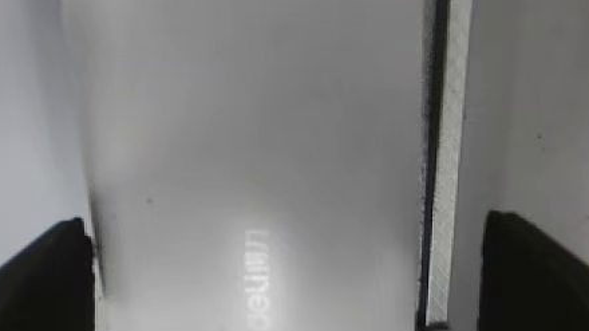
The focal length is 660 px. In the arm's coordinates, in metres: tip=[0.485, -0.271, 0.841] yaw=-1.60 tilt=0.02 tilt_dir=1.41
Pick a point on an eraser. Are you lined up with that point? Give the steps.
Eraser: at (285, 229)
Going straight down, the gripper lands at: (284, 253)
Error right in the image ~ 0.001 m
Error up in the image ~ 0.005 m
Image right, in the arm's axes = (cos(yaw), sin(yaw)) = (cos(-1.60), sin(-1.60)) = (-0.029, -1.000)
Image up, in the arm's axes = (-sin(yaw), cos(yaw)) = (1.000, -0.029)
Move = error right * image right + error up * image up = 0.001 * (-0.029, -1.000) + 0.005 * (1.000, -0.029) = (0.005, -0.001) m
Goal = tip + move = (0.485, -0.271) + (0.005, -0.001) = (0.490, -0.272) m
Length of the move = sqrt(0.005**2 + (-0.001)**2) = 0.005 m
Lined up (within 0.02 m)? 0.005 < 0.02, so yes
